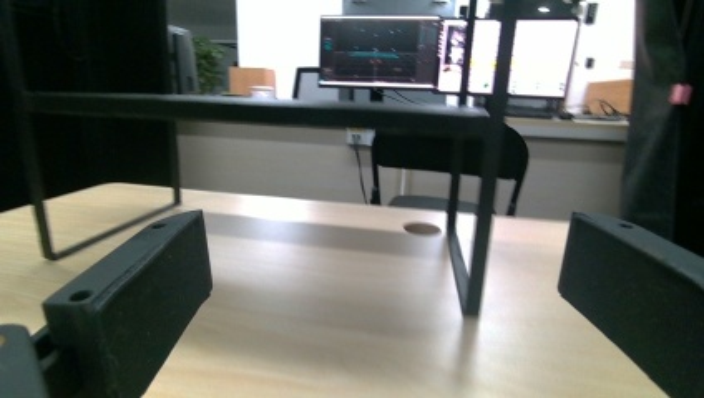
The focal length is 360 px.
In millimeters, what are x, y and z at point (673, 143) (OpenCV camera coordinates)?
(932, -161, 1039)

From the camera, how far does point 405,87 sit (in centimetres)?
180.5

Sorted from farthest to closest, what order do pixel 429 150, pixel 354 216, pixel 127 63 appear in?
pixel 127 63 > pixel 429 150 > pixel 354 216

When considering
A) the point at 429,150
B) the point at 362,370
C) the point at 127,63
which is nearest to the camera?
the point at 362,370

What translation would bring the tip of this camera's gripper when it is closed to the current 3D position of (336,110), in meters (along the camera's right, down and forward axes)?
(-0.019, -0.065, 0.127)

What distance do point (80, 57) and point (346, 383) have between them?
1.677m

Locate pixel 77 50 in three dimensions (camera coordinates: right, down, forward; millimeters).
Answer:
(-1033, -561, 1354)

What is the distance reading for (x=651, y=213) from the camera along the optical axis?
1.060 m

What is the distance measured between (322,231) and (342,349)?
8.42 inches

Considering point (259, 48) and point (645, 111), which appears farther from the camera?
point (259, 48)

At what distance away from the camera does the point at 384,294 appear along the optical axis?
28.9 centimetres

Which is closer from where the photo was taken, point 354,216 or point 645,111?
point 354,216

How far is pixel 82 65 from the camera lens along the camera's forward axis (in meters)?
1.371

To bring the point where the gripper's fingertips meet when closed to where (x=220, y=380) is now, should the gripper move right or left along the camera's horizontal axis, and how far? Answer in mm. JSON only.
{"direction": "left", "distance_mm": 80}

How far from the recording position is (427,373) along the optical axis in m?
0.203

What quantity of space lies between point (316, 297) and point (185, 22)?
5.023 meters

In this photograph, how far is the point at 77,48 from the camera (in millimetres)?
1352

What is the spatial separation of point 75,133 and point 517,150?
1591 millimetres

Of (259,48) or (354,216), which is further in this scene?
(259,48)

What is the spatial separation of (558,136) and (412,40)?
32.63 inches

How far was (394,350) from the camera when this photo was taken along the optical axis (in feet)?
0.727

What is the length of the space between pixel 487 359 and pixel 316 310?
11.8cm

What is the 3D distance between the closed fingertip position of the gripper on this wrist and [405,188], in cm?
136.9

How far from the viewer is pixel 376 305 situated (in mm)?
272

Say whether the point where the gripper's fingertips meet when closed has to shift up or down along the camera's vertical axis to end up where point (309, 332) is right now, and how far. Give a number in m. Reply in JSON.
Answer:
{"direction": "down", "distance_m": 0.081}

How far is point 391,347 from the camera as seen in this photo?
0.225 metres

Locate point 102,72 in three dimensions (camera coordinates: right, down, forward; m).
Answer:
(-0.991, -0.506, 1.429)
